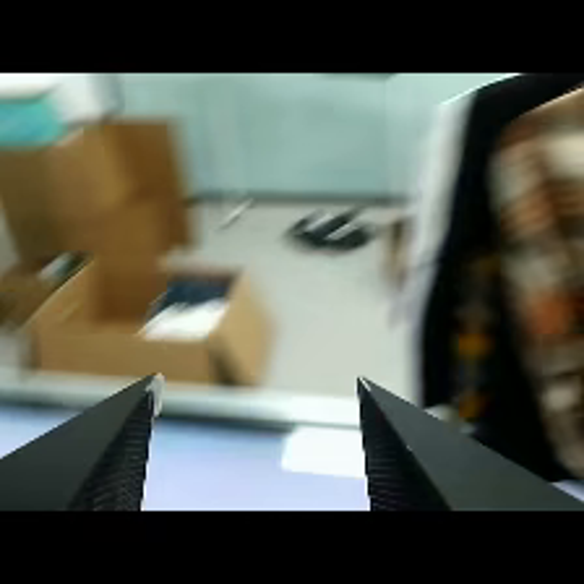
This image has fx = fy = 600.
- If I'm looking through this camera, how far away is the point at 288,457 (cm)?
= 116.2
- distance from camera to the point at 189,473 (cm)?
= 110.7
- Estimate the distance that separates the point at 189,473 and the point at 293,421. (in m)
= 0.269
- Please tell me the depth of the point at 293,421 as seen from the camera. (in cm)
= 126.8
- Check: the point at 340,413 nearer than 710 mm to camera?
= no
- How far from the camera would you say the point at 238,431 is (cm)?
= 123.7
